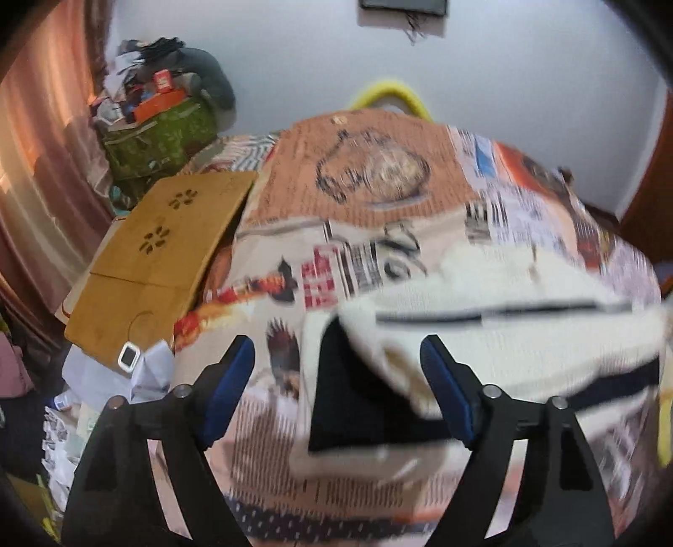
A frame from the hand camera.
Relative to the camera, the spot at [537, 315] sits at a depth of 21.0 centimetres.
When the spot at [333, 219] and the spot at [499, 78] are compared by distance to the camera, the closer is the spot at [333, 219].
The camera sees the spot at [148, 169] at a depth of 102.8 centimetres.
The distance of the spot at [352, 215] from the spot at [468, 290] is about 24.2 centimetres.
